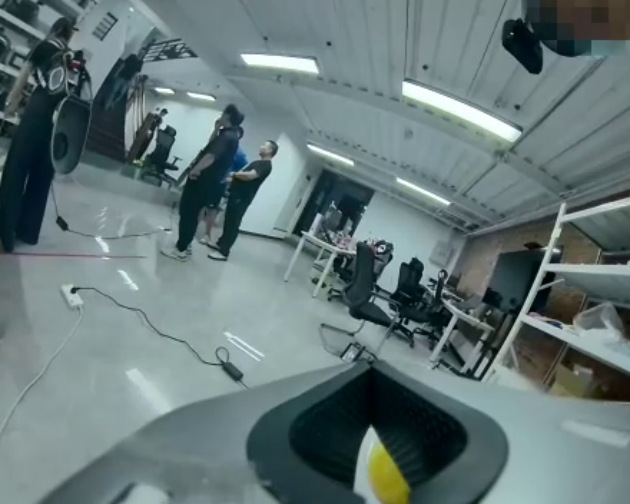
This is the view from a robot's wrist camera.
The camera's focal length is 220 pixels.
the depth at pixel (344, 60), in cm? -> 204.9
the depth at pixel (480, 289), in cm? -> 289.8
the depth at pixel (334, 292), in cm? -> 327.5
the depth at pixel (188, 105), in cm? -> 452.1
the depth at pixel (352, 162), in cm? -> 412.6
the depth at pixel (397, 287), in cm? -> 277.8
